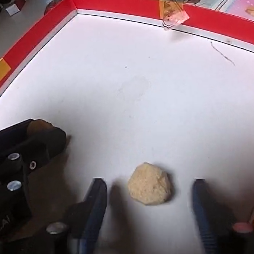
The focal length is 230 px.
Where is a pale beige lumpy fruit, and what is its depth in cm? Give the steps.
Location: (150, 188)
Edge pixels: (130, 176), (172, 195)
Span in pixels = sqrt((172 - 130)^2 + (195 - 176)^2) = 46 px
True span ≈ 2.5 cm
Distance from the camera = focal length * true span / span in pixels = 230 * 2.5 / 46 = 12.5 cm
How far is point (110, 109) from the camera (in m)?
0.168
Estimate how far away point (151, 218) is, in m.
0.123
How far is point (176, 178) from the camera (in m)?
0.133
